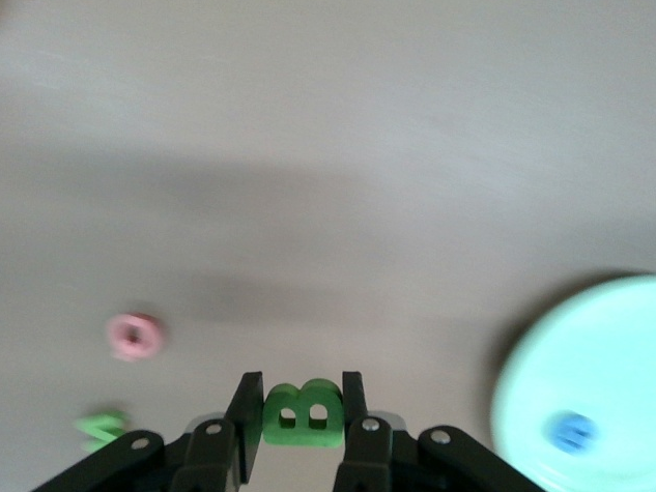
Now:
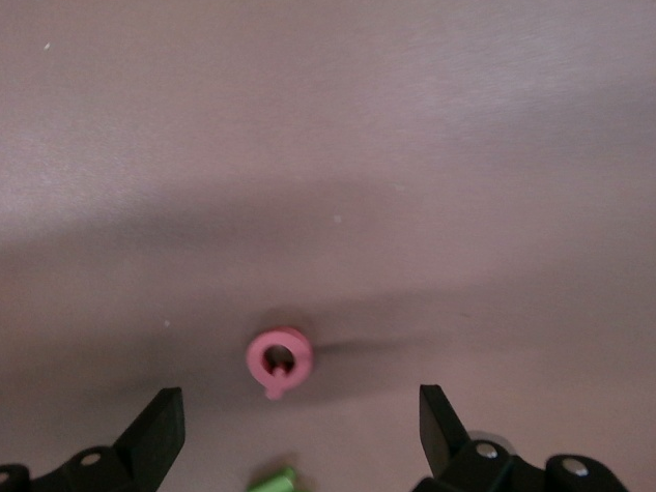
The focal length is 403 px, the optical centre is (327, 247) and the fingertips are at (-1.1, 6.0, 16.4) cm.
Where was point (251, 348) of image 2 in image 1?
[114, 321]
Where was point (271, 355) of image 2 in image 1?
[126, 330]
